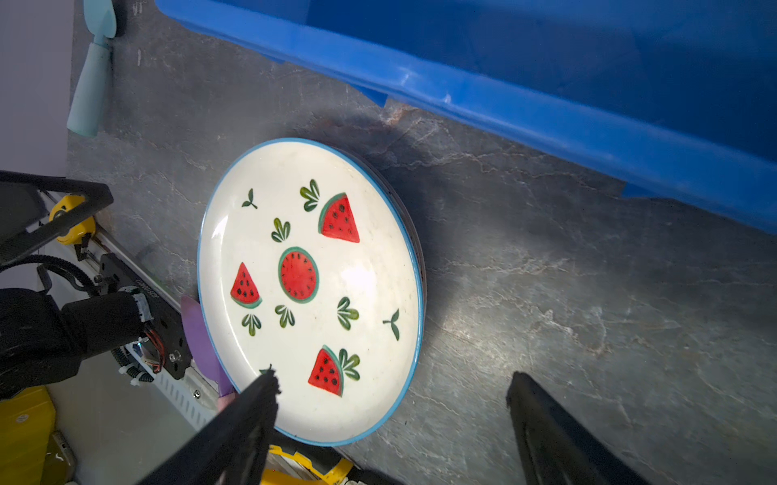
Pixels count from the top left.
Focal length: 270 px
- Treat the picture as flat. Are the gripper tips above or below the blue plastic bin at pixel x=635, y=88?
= below
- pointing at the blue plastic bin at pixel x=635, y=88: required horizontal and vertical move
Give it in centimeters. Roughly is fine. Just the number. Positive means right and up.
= (13, 9)
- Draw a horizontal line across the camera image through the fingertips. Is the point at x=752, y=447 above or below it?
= below
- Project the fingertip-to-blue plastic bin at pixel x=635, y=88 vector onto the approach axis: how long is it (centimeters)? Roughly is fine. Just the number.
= 9
